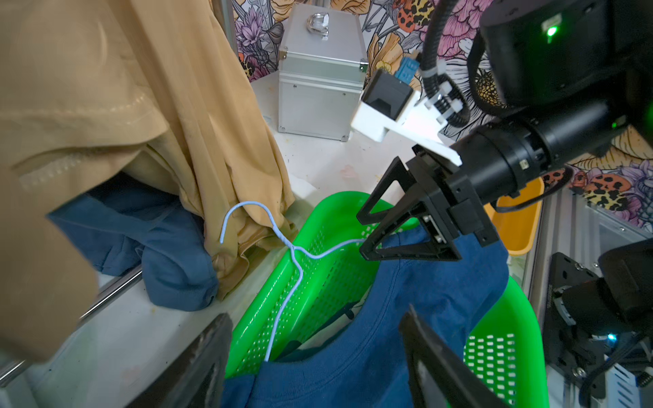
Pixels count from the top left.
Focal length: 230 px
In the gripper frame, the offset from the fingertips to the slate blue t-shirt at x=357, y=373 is 1.4 inches to the right, 5.7 inches down and 2.3 inches forward.
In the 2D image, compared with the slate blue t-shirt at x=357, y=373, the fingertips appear higher.
